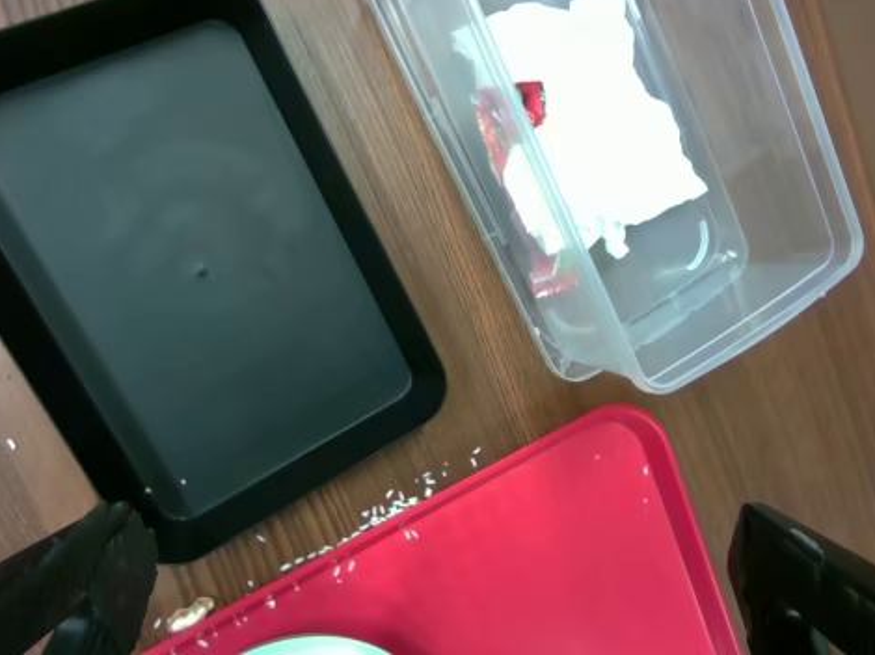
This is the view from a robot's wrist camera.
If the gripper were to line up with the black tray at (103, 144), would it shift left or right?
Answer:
Easy: left.
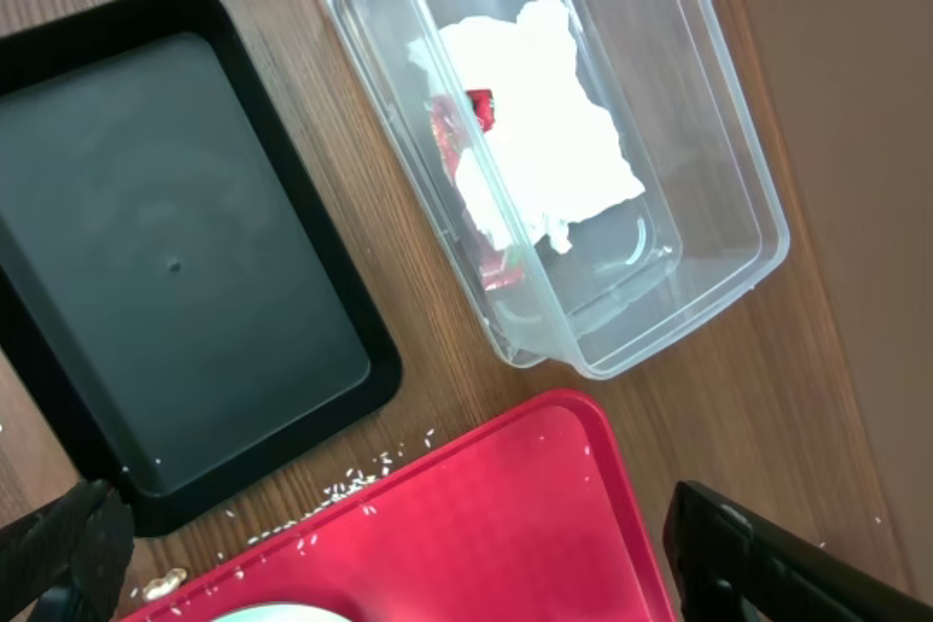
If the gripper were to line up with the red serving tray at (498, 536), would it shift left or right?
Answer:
Easy: right.
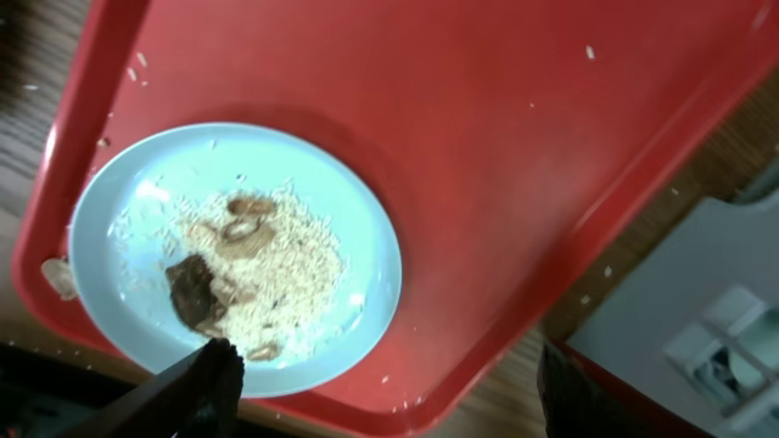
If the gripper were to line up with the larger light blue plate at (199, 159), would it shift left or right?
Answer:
Easy: left.
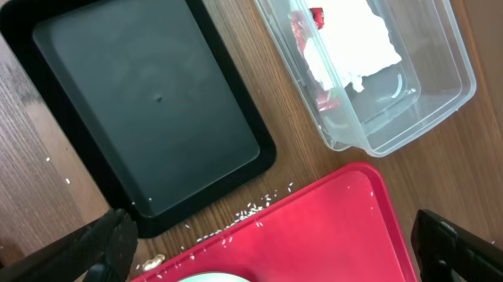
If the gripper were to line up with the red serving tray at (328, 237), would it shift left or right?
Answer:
Easy: right.
